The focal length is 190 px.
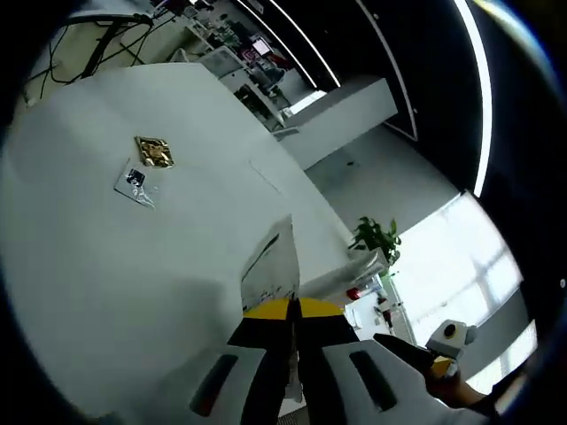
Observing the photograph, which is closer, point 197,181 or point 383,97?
point 197,181

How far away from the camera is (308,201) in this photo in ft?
3.025

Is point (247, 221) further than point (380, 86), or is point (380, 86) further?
point (380, 86)

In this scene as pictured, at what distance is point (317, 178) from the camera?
3.844 meters

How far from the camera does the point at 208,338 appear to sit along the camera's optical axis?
6.06 inches

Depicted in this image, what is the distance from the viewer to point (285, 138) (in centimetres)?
285.1

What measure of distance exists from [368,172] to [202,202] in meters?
3.428

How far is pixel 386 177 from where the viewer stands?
291.7cm

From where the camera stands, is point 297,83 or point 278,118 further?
point 297,83

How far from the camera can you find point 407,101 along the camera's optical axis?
7.092 feet

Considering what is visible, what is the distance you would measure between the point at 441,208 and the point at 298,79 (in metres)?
5.293

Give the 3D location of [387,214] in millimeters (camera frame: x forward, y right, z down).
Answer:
(2595, 1548, 41)

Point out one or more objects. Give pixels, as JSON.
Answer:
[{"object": "white tabletop", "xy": [107, 266]}]

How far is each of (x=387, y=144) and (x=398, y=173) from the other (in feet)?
2.719

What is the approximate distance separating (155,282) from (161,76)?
0.516 metres

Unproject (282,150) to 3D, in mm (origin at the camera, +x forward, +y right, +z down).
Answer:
(1057, -29, -358)

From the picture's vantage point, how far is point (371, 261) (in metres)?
0.191

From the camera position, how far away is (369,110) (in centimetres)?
259.7
